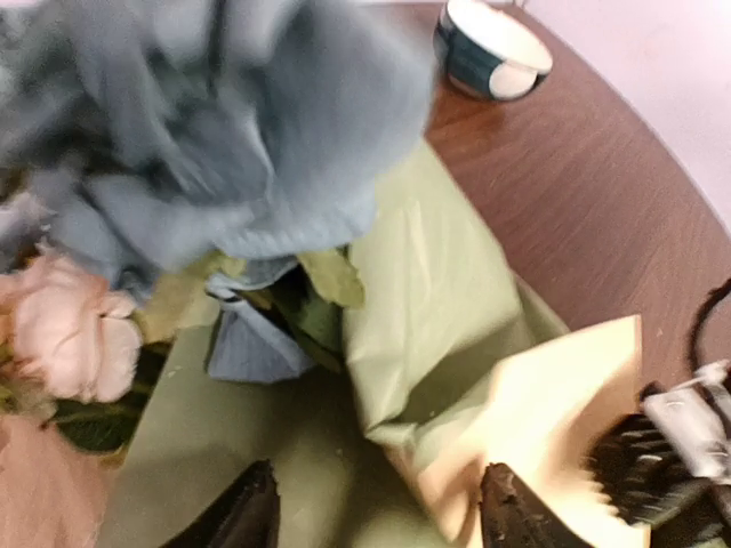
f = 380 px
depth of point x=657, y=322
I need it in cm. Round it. I'd estimate 28 cm.
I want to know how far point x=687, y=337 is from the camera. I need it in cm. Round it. 29 cm or so.
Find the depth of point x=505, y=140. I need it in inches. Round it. Close to 12 in.
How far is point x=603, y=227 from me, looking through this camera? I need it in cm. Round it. Estimated at 30 cm.
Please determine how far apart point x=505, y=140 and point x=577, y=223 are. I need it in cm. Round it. Around 9 cm, point to point.
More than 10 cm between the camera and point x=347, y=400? yes
